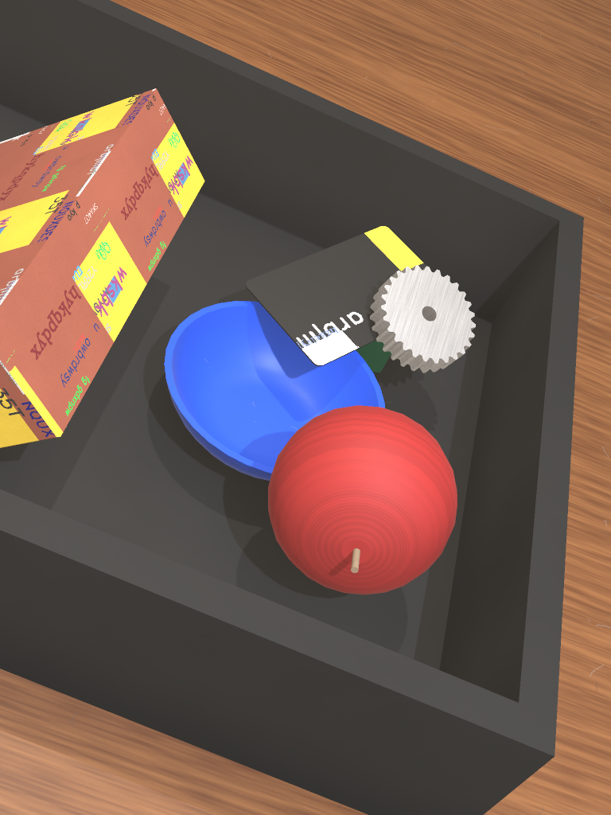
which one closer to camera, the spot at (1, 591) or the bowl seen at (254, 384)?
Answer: the spot at (1, 591)
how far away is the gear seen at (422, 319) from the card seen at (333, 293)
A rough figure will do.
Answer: 4 cm
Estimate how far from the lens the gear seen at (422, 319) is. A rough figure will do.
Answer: 46 cm
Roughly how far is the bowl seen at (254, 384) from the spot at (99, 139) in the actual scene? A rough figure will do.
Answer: 12 cm
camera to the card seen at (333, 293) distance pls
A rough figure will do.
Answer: 47 cm
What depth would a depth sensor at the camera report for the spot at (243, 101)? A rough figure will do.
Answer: 51 cm
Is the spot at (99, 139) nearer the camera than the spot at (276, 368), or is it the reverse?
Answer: the spot at (99, 139)
